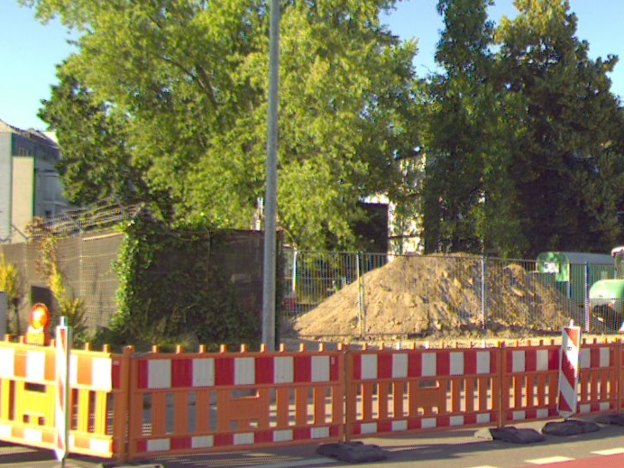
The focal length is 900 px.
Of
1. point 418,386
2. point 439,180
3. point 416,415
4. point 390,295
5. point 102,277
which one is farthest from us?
point 439,180

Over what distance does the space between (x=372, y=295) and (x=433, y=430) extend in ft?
39.9

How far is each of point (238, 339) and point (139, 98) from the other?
36459 mm

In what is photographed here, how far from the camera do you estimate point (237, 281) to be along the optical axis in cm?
1519

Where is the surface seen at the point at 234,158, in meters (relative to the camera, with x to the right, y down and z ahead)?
(-3.11, -3.07, 39.63)

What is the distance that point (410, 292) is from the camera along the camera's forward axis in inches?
872

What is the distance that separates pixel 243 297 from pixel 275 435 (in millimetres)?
6488

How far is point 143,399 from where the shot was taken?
1185 centimetres

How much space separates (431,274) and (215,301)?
968 centimetres

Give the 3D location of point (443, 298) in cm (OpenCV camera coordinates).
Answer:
(330, 156, 2215)

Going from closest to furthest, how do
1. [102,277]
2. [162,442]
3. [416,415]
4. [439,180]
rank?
[162,442], [416,415], [102,277], [439,180]

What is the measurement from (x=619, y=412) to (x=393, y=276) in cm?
1207

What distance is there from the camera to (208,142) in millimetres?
43476

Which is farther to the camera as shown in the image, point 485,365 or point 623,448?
point 485,365

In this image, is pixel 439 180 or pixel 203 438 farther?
pixel 439 180

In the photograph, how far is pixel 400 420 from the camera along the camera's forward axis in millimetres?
9556

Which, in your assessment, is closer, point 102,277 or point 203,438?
point 203,438

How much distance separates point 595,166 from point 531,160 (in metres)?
4.33

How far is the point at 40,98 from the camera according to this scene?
5210 centimetres

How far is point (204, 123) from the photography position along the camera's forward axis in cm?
4203

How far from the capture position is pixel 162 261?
574 inches

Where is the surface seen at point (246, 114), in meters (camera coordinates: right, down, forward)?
(-2.58, -4.83, 39.73)

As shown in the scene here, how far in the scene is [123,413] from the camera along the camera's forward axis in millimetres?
11165
